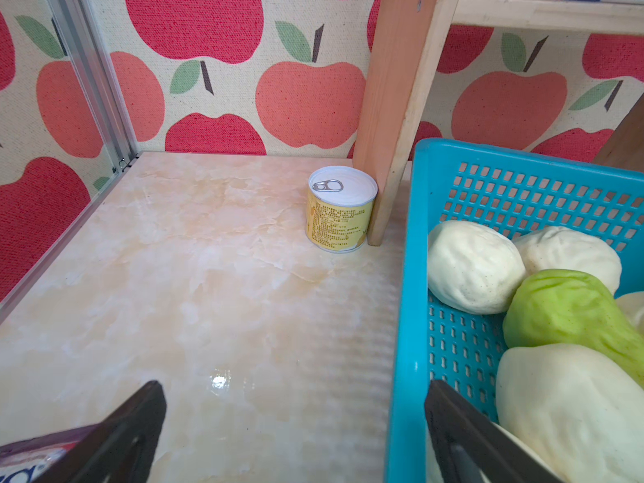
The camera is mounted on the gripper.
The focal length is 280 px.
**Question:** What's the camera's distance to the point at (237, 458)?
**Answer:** Estimated at 17.4 centimetres.

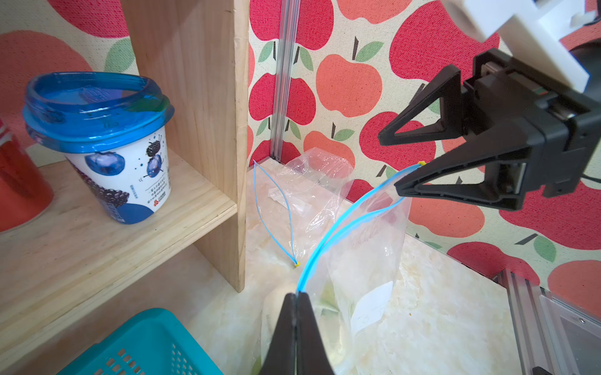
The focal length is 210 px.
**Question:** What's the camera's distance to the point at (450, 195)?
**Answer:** Estimated at 16.1 centimetres.

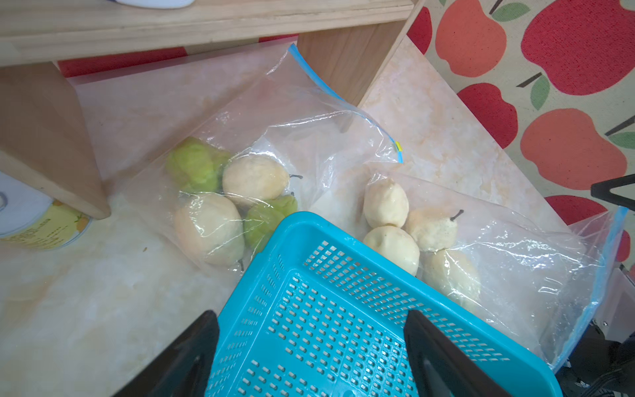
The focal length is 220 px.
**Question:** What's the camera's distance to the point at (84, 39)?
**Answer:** Estimated at 12.8 centimetres.

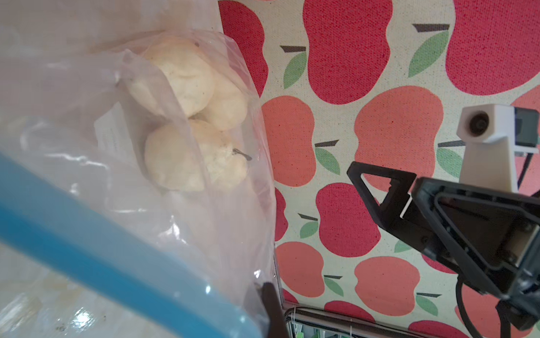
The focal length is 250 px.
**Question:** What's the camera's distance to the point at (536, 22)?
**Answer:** Estimated at 31.8 centimetres.

